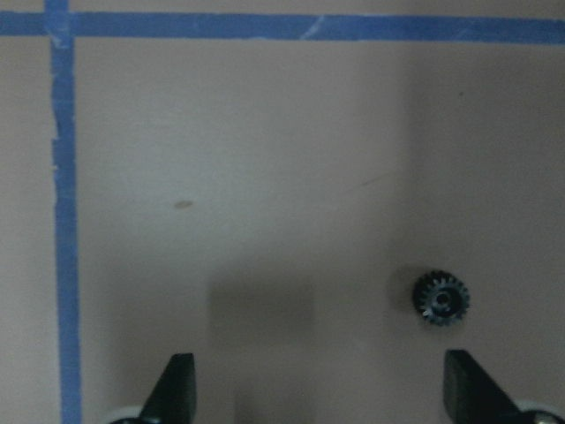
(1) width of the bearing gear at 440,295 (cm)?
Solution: 2.3 cm.
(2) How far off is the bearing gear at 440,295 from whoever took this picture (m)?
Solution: 0.178 m.
